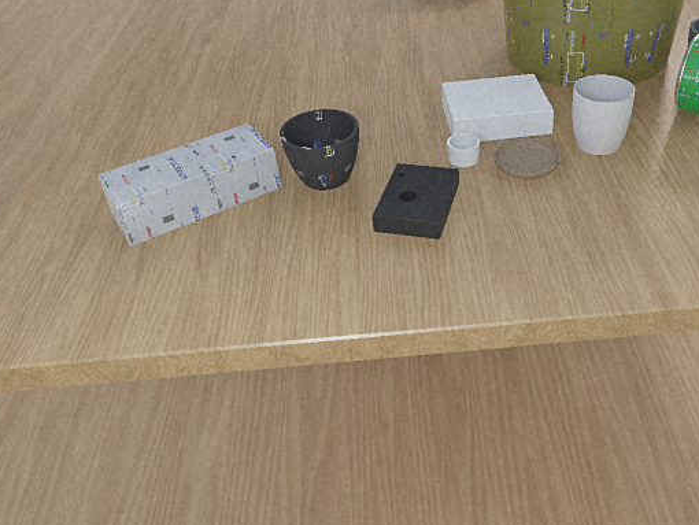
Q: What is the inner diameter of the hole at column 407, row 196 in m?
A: 0.017 m.
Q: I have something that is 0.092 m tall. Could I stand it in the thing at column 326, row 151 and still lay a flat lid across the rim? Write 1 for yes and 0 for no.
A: 0
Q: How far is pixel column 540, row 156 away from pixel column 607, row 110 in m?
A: 0.085 m.
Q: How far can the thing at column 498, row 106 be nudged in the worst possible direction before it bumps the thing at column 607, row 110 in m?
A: 0.022 m.
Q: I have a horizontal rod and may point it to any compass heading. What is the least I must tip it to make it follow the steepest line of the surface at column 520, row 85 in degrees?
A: 0°.
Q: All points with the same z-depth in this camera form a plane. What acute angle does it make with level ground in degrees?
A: 50°.
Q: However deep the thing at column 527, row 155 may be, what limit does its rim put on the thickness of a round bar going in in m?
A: 0.065 m.
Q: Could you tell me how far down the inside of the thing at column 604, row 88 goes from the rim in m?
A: 0.064 m.
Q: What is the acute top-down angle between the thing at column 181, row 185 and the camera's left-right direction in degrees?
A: 30°.
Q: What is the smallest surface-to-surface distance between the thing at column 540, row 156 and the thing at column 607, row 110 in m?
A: 0.026 m.
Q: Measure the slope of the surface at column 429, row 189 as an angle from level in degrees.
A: 0°.
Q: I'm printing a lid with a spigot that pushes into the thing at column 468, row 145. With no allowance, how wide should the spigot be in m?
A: 0.030 m.
